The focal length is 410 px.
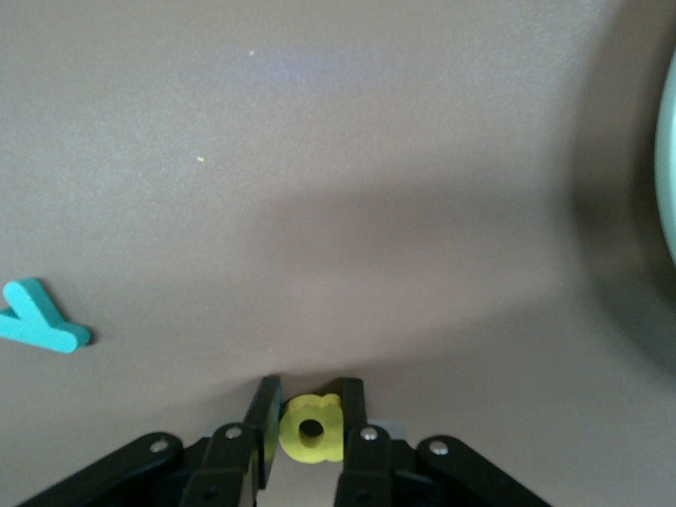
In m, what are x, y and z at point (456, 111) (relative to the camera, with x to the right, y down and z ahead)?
(0.040, -0.049, 0.140)

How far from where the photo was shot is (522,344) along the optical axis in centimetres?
15.5

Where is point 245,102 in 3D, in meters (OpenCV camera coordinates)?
(-0.033, -0.052, 0.140)

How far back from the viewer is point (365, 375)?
0.518ft

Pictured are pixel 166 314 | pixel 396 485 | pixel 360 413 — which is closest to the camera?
pixel 396 485

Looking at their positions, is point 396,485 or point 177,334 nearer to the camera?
point 396,485

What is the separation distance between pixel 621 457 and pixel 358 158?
15.9 centimetres

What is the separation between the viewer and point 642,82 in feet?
0.45

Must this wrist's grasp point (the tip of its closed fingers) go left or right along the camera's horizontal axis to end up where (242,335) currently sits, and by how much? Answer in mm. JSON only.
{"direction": "left", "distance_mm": 27}

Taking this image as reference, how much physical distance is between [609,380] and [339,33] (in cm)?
16.3

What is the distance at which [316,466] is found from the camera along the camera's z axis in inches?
6.50

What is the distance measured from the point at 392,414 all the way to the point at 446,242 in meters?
0.07

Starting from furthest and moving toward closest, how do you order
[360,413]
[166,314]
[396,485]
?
[166,314]
[360,413]
[396,485]

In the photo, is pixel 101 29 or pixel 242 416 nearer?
pixel 101 29

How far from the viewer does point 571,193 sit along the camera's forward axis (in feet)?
0.47

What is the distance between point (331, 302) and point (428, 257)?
0.129 feet

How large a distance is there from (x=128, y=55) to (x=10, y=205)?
0.229 feet

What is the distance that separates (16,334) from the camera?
0.484 feet

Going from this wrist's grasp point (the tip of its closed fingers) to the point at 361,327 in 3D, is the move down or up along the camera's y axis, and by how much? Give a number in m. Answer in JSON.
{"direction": "up", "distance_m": 0.032}

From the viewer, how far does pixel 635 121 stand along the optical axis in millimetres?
139

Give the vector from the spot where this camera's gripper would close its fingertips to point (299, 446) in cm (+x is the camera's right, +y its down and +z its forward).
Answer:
(-0.5, 1.2, -1.2)

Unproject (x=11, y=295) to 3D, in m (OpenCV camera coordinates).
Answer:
(-0.118, 0.014, 0.145)

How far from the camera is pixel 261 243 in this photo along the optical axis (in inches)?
5.86

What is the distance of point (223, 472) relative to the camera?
93 millimetres

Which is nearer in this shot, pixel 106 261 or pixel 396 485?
pixel 396 485

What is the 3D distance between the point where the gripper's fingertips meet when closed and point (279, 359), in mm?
24

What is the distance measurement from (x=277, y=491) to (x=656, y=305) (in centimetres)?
16.5
